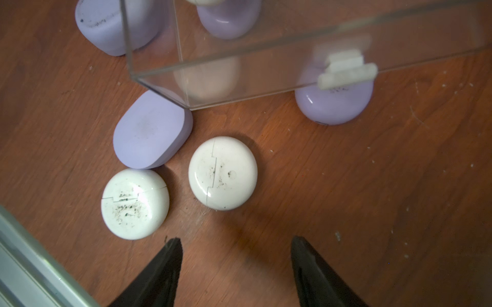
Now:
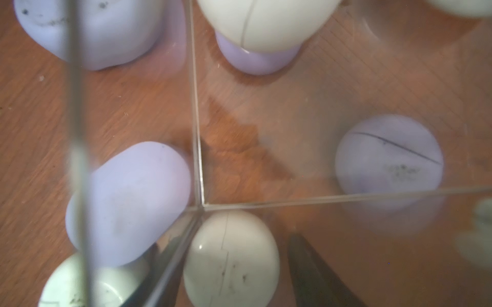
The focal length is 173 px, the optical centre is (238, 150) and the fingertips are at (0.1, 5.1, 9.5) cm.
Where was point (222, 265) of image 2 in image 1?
[213, 167]
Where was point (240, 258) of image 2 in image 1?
[225, 160]
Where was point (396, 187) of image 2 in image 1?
[337, 100]
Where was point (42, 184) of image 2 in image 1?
[96, 136]
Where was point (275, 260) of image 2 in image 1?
[253, 165]
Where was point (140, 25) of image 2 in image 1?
[147, 17]
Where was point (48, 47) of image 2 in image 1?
[95, 42]
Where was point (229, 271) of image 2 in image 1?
[218, 170]
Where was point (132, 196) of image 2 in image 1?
[148, 122]
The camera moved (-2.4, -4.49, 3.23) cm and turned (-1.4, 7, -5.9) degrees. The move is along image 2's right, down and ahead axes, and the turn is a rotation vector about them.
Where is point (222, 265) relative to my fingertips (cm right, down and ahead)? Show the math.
Match in image 1: (213, 167)
Lens distortion: small
With the camera's turn undone = (213, 167) rotated by (1.4, -7, 5.9) degrees = (190, 159)
Parallax in y = 159 - 265 = -106 px
Pixels from centre = 159 - 150 = 9 px
Depth = (focal length * move down - pixels from centre * move ahead) / parallax = (173 * (-4.49) - 9 * 3.23) / (-106) = (-776.77 - 29.07) / (-106) = -805.84 / (-106) = 7.6 cm
Right of the camera: about -0.7 cm
Down from the camera: about 4.7 cm
From the fingertips = (right, down, depth) - fingertips = (-0.7, 4.7, 7.6) - (0.1, 5.1, 9.5) = (-0.8, -0.4, -1.9) cm
Would the fingertips close on that exact spot? maybe
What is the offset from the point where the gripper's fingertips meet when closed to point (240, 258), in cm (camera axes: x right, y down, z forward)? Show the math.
Match in image 1: (225, 160)
Lens distortion: small
With the camera's turn undone = (225, 160) rotated by (1.4, -7, 5.9) degrees = (203, 153)
Parallax in y = 153 - 258 = -105 px
Pixels from centre = 153 - 150 = 3 px
Depth = (focal length * move down - pixels from centre * move ahead) / parallax = (173 * (-4.49) - 3 * 3.23) / (-105) = (-776.77 - 9.69) / (-105) = -786.46 / (-105) = 7.5 cm
Right of the camera: about 0.1 cm
Down from the camera: about 4.4 cm
From the fingertips = (right, down, depth) - fingertips = (0.1, 4.4, 7.5) - (0.1, 5.1, 9.5) = (0.0, -0.7, -2.0) cm
Would the fingertips close on that exact spot? maybe
